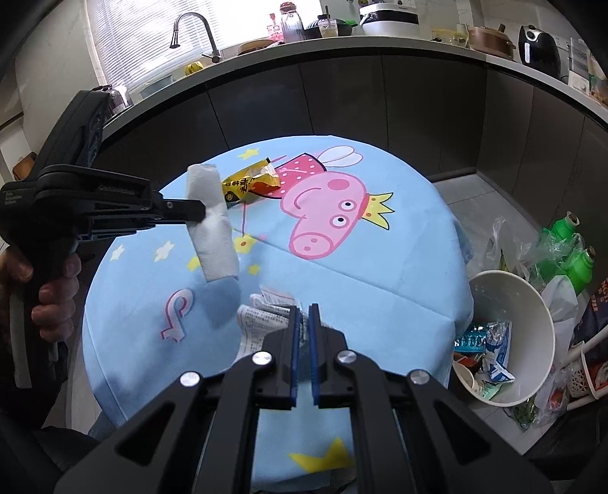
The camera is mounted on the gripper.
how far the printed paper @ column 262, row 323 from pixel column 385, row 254 approx 13 centimetres
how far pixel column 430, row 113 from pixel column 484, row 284 approx 96 centimetres
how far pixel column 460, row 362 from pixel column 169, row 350 approx 41 centimetres
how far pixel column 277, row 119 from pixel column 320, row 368 approx 90 centimetres
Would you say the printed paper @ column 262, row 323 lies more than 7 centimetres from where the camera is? yes
